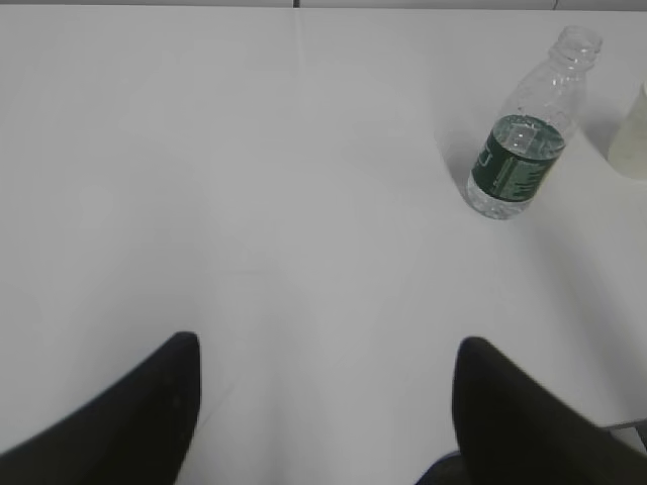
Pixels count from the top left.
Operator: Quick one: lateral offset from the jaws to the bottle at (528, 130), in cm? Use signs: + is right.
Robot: 16.2
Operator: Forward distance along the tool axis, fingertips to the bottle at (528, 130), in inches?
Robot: 12.1
